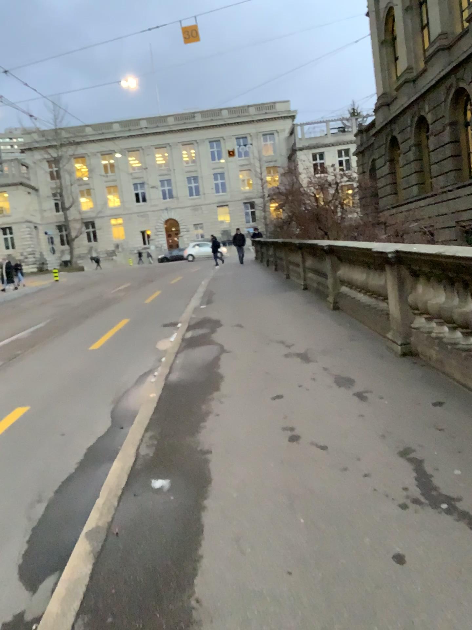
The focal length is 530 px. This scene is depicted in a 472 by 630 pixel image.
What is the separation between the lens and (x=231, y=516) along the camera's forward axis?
2738 millimetres

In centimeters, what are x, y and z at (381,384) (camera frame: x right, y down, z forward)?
(122, 63, 440)

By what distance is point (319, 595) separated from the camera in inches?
82.2

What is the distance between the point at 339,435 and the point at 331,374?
1.39 m

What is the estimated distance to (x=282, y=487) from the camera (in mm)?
2959

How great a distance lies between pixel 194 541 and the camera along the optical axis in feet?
8.44

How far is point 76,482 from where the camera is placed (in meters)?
3.62

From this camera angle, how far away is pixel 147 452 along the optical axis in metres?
3.73

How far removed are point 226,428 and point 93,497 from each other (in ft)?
3.55

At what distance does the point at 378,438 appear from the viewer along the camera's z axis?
3.38 meters

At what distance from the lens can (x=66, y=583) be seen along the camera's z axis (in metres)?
2.41

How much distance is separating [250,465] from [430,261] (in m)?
2.54

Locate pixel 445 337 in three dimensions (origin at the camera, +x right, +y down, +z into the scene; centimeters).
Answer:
(177, 25, 444)

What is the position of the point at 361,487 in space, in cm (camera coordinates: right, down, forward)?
(68, 96, 282)

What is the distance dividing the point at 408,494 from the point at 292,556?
726 mm

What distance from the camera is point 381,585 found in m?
2.09
